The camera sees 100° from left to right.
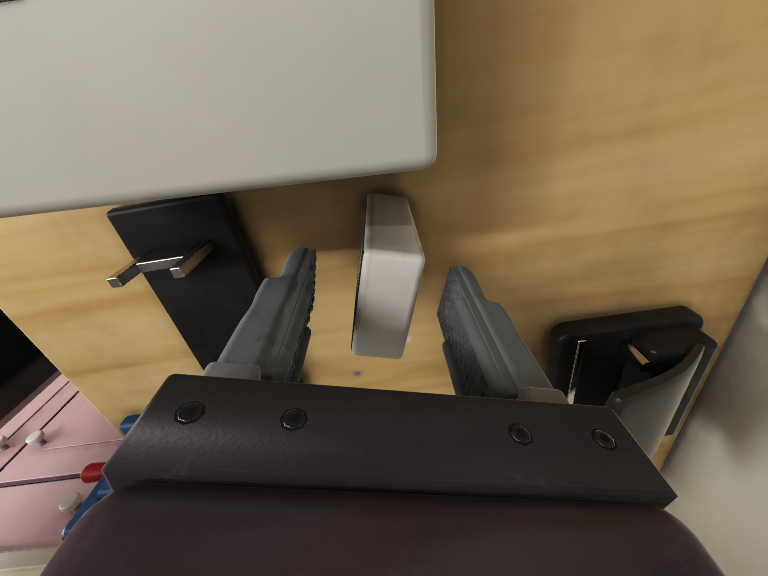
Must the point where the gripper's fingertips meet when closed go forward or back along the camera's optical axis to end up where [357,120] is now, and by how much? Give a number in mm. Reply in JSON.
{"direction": "back", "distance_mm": 77}

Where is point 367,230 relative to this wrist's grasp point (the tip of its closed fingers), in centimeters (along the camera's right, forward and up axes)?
(-0.5, -1.3, 2.3)

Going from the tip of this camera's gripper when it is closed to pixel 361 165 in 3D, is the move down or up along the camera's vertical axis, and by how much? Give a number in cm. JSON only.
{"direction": "up", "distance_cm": 2.9}

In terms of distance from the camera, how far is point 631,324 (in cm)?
23.4

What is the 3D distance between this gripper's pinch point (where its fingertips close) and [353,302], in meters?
0.085

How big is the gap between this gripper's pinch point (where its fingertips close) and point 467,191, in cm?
8.8

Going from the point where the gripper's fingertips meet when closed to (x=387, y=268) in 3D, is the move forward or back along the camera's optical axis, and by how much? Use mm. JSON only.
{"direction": "back", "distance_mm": 28}

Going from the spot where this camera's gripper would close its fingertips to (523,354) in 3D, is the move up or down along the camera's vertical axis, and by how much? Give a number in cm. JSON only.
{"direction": "down", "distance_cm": 2.3}

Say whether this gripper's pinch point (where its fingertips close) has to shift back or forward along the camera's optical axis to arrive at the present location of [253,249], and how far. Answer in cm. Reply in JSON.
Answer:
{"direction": "forward", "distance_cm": 5.8}

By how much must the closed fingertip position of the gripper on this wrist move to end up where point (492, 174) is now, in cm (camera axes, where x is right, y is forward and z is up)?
(6.6, 3.7, 6.5)

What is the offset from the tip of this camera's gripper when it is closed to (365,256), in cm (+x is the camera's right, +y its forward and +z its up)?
(-0.5, -3.0, 1.0)

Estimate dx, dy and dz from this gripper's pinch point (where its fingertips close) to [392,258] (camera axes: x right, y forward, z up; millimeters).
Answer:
(5, -30, 9)

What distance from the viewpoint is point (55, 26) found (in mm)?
66

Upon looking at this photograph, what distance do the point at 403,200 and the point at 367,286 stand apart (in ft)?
0.259

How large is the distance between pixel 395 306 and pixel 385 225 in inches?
1.52

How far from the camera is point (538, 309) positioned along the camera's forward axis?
0.797ft

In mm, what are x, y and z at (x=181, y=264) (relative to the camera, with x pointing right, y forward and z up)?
(-103, 164, 12)

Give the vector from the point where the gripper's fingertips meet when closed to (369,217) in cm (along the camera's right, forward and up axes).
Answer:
(-0.5, 0.1, 3.2)

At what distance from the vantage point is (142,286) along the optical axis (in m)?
0.224
